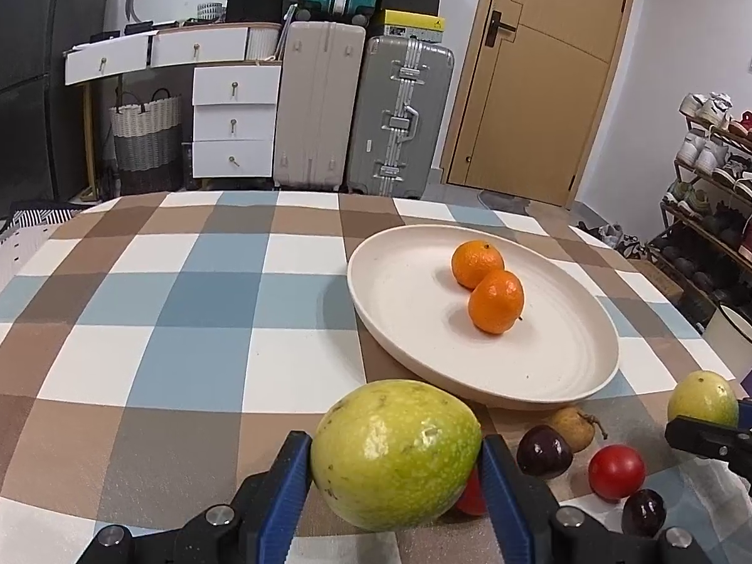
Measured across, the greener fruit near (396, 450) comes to 0.045 meters.
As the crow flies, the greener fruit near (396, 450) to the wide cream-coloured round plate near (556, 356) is 0.191 meters.
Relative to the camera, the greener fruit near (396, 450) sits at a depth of 0.097 meters.
